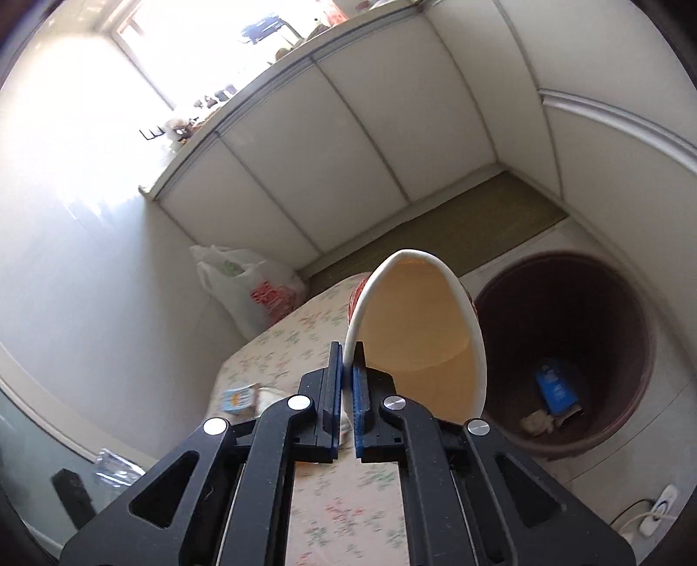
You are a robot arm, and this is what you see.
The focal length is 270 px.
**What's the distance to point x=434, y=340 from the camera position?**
12.8 centimeters.

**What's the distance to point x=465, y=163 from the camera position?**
86.4 centimeters.

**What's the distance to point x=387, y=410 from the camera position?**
7.3 centimeters.

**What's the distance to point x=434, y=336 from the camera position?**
12.8 centimeters.

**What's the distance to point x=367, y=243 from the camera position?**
108.5 centimeters.

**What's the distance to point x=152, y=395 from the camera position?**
57.9 centimeters.

